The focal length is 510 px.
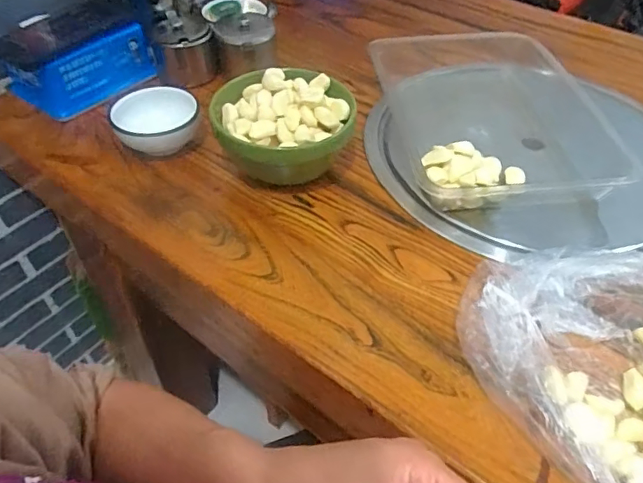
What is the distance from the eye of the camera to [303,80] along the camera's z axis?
1.904ft

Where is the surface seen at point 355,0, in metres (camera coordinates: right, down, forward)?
(0.060, -0.421, 0.886)

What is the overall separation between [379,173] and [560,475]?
355 millimetres

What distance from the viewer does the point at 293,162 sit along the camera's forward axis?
50.4 cm

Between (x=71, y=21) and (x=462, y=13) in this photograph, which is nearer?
(x=71, y=21)

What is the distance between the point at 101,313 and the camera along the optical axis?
0.981 m

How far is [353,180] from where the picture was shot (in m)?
0.576

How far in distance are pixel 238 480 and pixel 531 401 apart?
21.9 cm

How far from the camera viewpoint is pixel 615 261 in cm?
46.9

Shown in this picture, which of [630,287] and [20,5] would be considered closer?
[630,287]

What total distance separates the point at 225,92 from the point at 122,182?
0.489 ft

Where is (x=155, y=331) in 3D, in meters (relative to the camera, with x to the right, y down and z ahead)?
(-0.238, 0.129, 0.726)

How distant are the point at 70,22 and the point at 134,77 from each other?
0.322 ft

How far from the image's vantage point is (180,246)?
1.623 ft

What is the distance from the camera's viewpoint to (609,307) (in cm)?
45.6

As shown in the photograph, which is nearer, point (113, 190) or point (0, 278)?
point (113, 190)

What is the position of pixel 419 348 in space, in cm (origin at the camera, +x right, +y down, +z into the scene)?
(8.3, 9.0, 42.7)

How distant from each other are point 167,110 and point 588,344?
1.607 ft

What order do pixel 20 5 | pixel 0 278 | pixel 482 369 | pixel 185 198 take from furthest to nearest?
pixel 0 278 > pixel 20 5 > pixel 185 198 > pixel 482 369

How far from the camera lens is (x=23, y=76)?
0.613 metres

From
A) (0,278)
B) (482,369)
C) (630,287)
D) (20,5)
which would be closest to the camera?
(482,369)

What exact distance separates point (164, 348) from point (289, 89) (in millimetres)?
414

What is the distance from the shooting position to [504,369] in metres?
0.388
